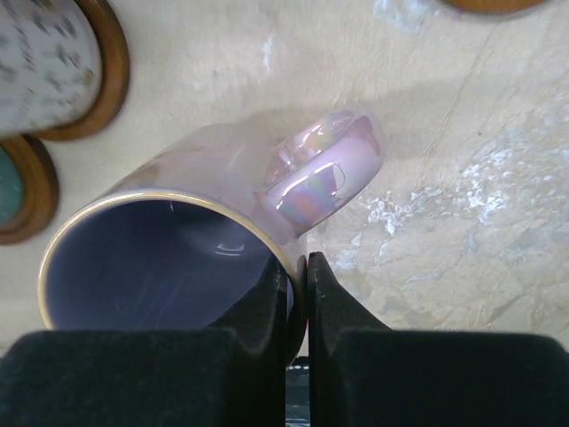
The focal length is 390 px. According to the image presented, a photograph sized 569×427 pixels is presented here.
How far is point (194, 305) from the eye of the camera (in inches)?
6.65

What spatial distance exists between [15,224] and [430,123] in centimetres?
30.9

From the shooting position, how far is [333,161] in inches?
5.17

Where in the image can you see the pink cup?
[185, 196]

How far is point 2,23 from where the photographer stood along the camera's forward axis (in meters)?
0.176

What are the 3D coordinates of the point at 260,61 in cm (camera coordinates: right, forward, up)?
(-1.5, 24.0, 9.3)

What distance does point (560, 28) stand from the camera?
204 millimetres

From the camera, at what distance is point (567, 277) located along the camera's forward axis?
0.253m

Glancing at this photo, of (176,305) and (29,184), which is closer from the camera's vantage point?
(176,305)

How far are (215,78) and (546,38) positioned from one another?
0.635ft

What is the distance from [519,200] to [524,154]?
3.0 centimetres

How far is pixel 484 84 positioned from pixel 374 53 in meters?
0.067

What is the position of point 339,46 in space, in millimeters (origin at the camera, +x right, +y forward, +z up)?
(32, 228, 99)

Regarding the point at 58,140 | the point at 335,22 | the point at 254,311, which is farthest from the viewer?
the point at 58,140

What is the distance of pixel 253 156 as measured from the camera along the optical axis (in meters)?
0.158

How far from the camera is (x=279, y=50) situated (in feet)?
0.772

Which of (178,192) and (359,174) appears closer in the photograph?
(178,192)

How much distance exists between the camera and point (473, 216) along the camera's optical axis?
0.821ft
